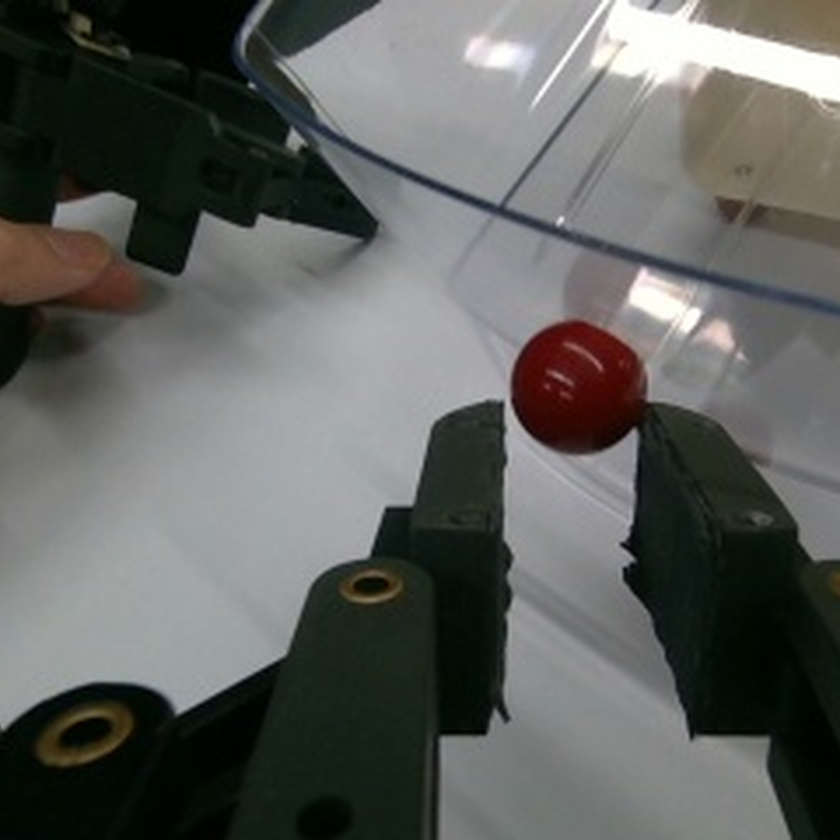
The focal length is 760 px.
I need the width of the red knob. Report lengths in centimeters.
1.9 cm
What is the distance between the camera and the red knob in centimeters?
10.1 cm
